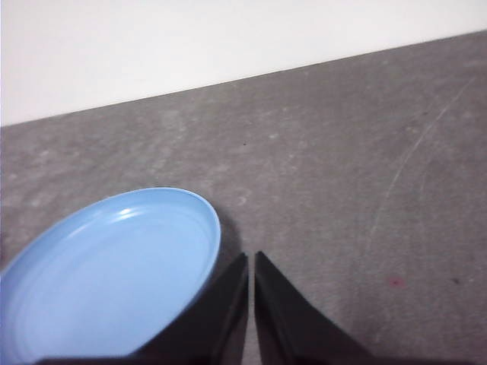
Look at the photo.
Needed: the hand-frame displacement taking the fingertips to the blue plate at (106, 277).
(a) 12.6 cm left, 11.6 cm up and 14.9 cm forward
(b) 12.6 cm right, 11.6 cm down and 14.9 cm forward
(c) 12.6 cm right, 11.6 cm up and 14.9 cm forward
(d) 12.6 cm left, 11.6 cm down and 14.9 cm forward
d
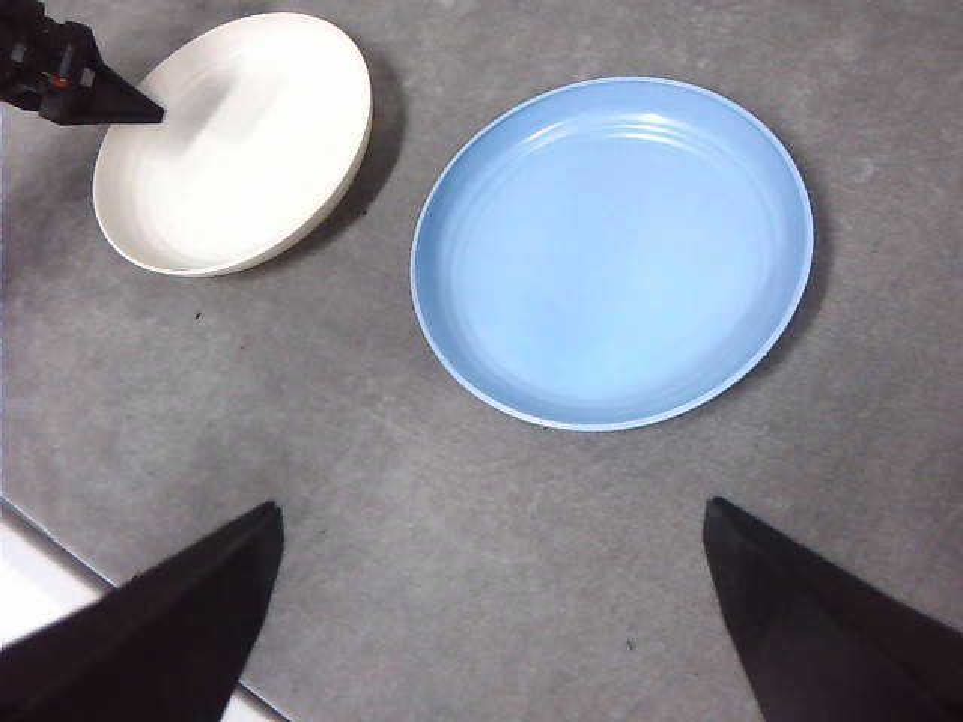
Needed: the hand-frame displacement taking the fingertips to the white plate at (243, 143).
(a) 16.9 cm left, 4.1 cm up and 37.7 cm forward
(b) 16.9 cm right, 4.1 cm down and 37.7 cm forward
(c) 16.9 cm left, 4.1 cm down and 37.7 cm forward
(d) 16.9 cm right, 4.1 cm up and 37.7 cm forward
a
